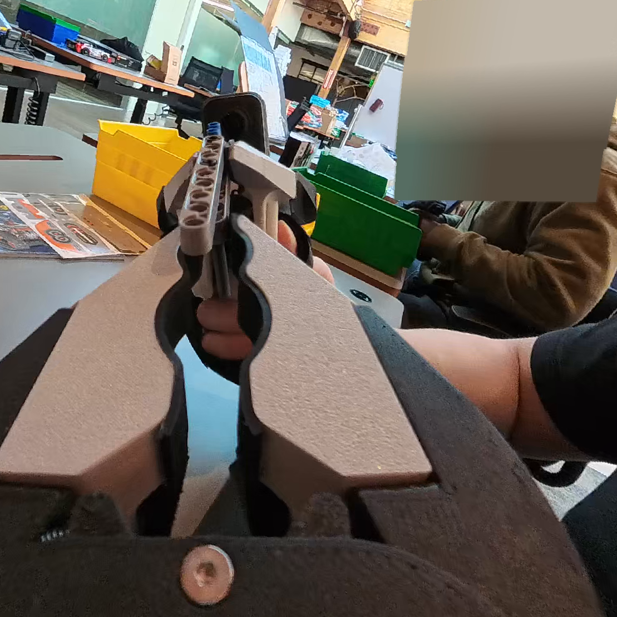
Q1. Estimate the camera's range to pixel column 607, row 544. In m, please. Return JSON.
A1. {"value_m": 0.277}

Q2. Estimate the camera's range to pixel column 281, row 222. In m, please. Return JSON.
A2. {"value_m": 0.216}

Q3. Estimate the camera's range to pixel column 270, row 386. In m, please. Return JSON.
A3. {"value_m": 0.079}

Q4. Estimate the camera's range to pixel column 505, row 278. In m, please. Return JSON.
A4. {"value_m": 0.982}

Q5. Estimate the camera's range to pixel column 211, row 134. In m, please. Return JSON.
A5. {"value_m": 0.153}

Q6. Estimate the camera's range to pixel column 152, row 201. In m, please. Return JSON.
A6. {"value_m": 0.556}

